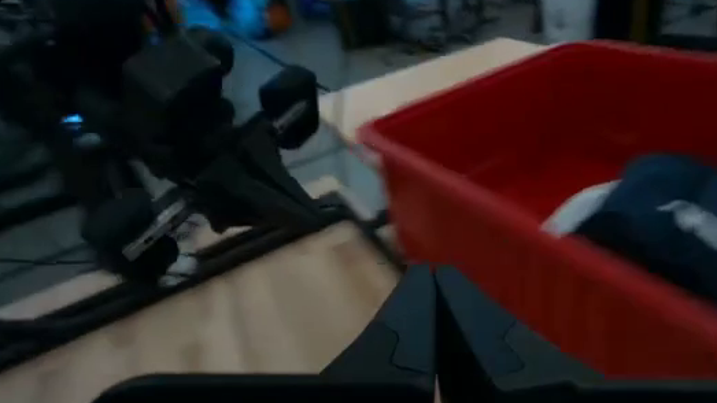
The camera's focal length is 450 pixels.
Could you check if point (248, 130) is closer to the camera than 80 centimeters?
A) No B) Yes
B)
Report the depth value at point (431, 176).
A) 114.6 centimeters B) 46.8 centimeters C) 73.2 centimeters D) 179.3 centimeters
B)
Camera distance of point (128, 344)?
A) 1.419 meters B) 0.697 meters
B)
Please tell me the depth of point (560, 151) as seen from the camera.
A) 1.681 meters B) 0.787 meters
B)
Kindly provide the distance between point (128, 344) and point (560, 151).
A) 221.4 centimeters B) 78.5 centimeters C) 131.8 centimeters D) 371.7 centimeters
B)
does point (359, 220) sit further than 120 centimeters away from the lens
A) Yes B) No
B)
